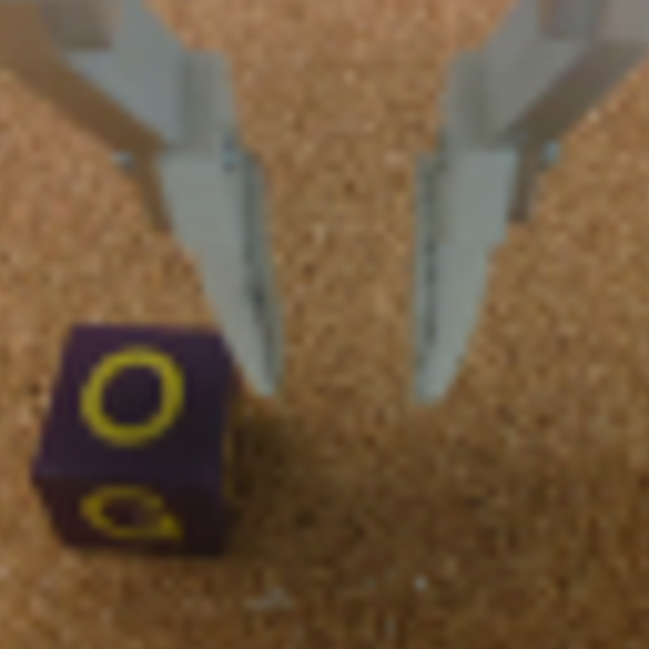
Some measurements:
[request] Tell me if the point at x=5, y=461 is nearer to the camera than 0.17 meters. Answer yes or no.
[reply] No
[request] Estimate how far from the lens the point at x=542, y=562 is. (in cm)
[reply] ~23.2 centimeters
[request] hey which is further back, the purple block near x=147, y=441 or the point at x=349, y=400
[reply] The point at x=349, y=400
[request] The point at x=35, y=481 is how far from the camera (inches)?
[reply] ~8.4 inches
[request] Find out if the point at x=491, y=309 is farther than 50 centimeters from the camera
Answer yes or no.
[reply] No
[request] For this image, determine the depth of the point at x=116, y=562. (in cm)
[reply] ~23.1 centimeters
